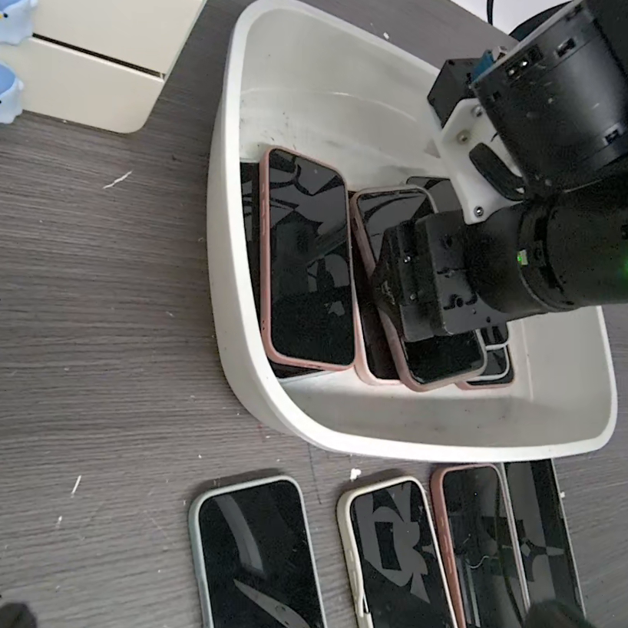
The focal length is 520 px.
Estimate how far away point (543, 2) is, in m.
0.69
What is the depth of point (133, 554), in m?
0.27
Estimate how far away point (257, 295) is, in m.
0.34
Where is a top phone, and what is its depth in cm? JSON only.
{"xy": [308, 306], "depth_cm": 34.8}
